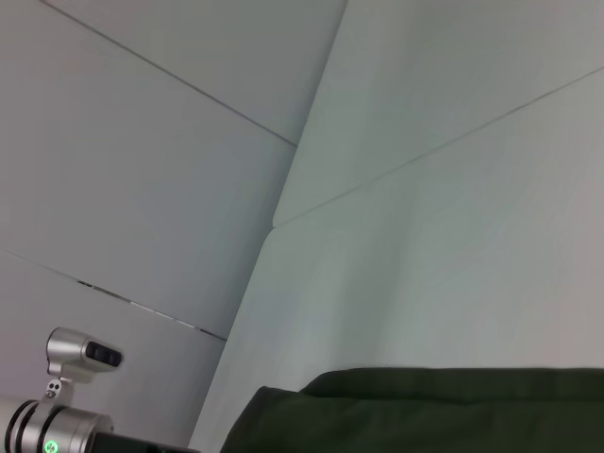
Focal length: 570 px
Does the camera see pixel column 48, row 150 at a greater distance than pixel column 67, row 429? Answer: Yep
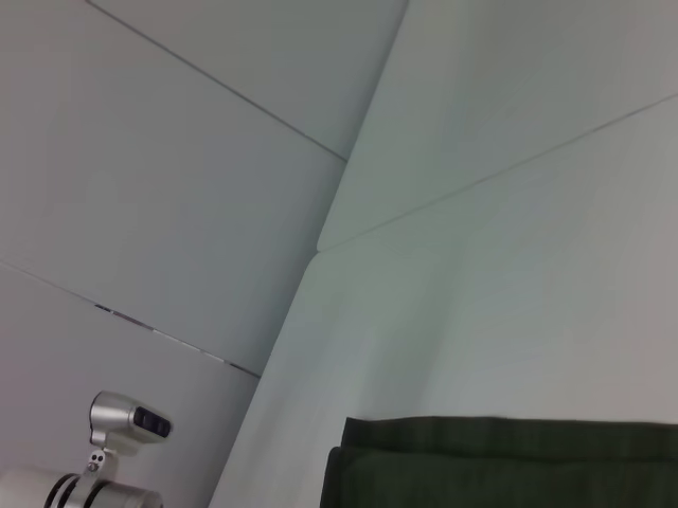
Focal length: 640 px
Does the camera see pixel column 546, row 65 at a greater distance than pixel column 236, row 212? Answer: Nope
